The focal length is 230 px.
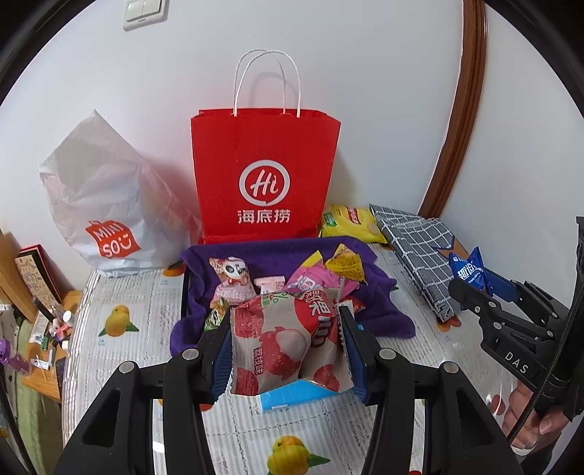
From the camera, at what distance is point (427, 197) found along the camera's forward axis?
2.040ft

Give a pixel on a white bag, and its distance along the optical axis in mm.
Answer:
(106,204), 238 mm

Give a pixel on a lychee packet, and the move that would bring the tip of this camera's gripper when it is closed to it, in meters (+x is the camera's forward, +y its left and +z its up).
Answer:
[289, 347], offset (-0.043, -0.001, -0.004)

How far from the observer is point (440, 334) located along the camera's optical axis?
33.5 cm

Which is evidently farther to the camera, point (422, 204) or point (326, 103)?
point (422, 204)

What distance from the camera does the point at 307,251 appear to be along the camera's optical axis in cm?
45.4

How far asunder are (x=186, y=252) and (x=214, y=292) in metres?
0.09

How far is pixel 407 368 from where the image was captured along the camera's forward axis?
63 mm

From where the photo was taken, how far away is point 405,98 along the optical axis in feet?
1.30

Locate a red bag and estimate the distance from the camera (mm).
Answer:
[264, 175], 344 mm

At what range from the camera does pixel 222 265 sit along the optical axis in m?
0.34

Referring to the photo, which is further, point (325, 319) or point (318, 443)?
point (318, 443)

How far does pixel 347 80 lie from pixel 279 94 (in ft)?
0.50

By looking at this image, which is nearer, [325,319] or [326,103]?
[325,319]

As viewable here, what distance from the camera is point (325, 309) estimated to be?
0.328 ft

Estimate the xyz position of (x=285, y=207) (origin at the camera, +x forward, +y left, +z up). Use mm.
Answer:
(394, 4, 82)

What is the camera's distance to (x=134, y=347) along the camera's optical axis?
0.27m

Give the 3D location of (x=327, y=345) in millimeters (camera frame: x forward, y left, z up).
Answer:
(94, -18, -41)

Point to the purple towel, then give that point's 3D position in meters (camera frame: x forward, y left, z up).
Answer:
[380,310], at (0.342, -0.152, -0.093)

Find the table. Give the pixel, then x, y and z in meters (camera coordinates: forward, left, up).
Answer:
[109,349], at (0.253, 0.291, -0.155)

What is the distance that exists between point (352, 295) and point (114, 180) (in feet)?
1.41

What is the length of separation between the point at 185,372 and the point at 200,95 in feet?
1.43
